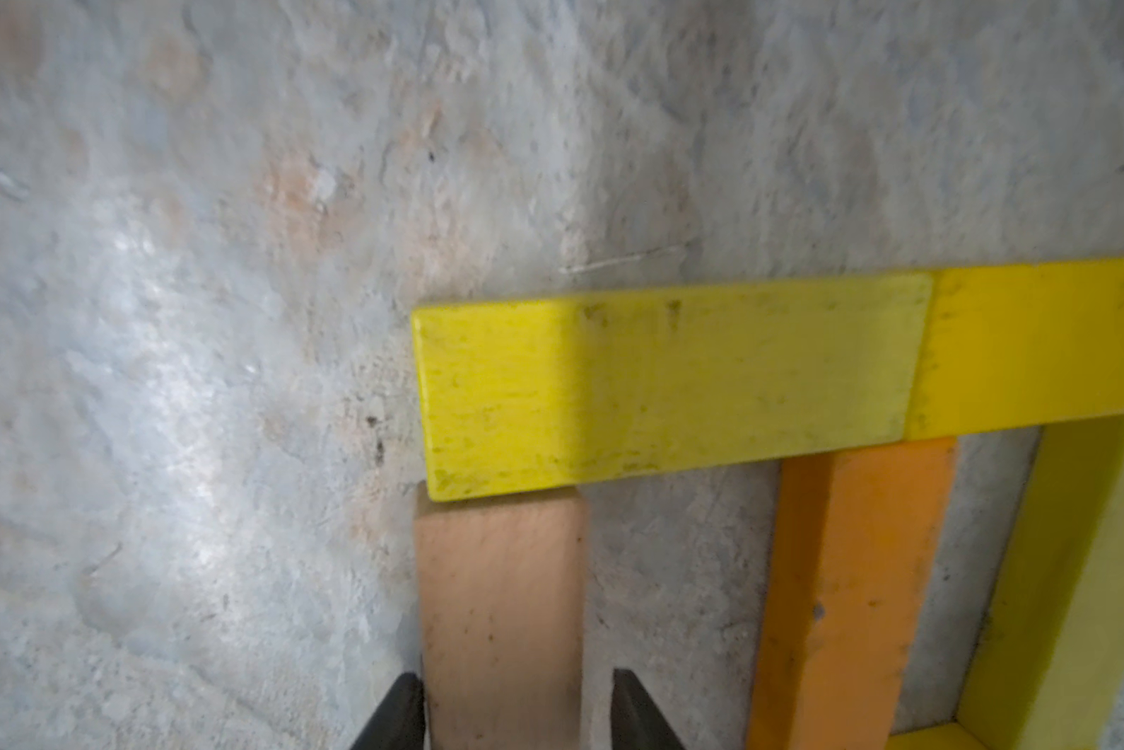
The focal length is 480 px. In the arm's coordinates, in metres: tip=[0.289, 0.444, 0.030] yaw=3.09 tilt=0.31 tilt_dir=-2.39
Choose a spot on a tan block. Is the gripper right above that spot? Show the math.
Tan block: pixel (500, 596)
Spot straight below the gripper: (511, 693)
Offset right in the picture ≈ -0.004 m
Offset up in the picture ≈ 0.027 m
Picture right, in the arm's axes = (cos(yaw), sin(yaw)) = (cos(3.09), sin(3.09)) = (-0.999, 0.052)
Picture up, in the arm's axes = (-sin(yaw), cos(yaw)) = (-0.052, -0.999)
Move = offset right · picture right + offset up · picture up = -0.004 · (-0.999, 0.052) + 0.027 · (-0.052, -0.999) = (0.003, -0.027) m
Target = tip + move = (0.289, 0.444) + (0.003, -0.027) = (0.292, 0.417) m
Length of the move = √(0.003² + (-0.027)²) = 0.027 m
Lined up (within 0.02 m)? 0.027 ≥ 0.02, so no
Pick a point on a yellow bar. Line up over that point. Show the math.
Yellow bar: pixel (659, 383)
Spot straight below the gripper: (511, 693)
Offset right in the picture ≈ 0.024 m
Offset up in the picture ≈ 0.059 m
Picture right, in the arm's axes = (cos(yaw), sin(yaw)) = (cos(3.09), sin(3.09)) = (-0.999, 0.052)
Picture up, in the arm's axes = (-sin(yaw), cos(yaw)) = (-0.052, -0.999)
Move = offset right · picture right + offset up · picture up = 0.024 · (-0.999, 0.052) + 0.059 · (-0.052, -0.999) = (-0.027, -0.058) m
Target = tip + move = (0.289, 0.444) + (-0.027, -0.058) = (0.262, 0.386) m
Length of the move = √((-0.027)² + (-0.058)²) = 0.064 m
Lined up already (within 0.02 m)? 0.064 ≥ 0.02, so no
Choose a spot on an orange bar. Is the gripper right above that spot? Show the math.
Orange bar: pixel (851, 619)
Spot straight below the gripper: (511, 693)
Offset right in the picture ≈ 0.075 m
Offset up in the picture ≈ 0.009 m
Picture right, in the arm's axes = (cos(yaw), sin(yaw)) = (cos(3.09), sin(3.09)) = (-0.999, 0.052)
Picture up, in the arm's axes = (-sin(yaw), cos(yaw)) = (-0.052, -0.999)
Move = offset right · picture right + offset up · picture up = 0.075 · (-0.999, 0.052) + 0.009 · (-0.052, -0.999) = (-0.075, -0.005) m
Target = tip + move = (0.289, 0.444) + (-0.075, -0.005) = (0.214, 0.439) m
Length of the move = √((-0.075)² + (-0.005)²) = 0.075 m
Lined up (within 0.02 m)? 0.075 ≥ 0.02, so no
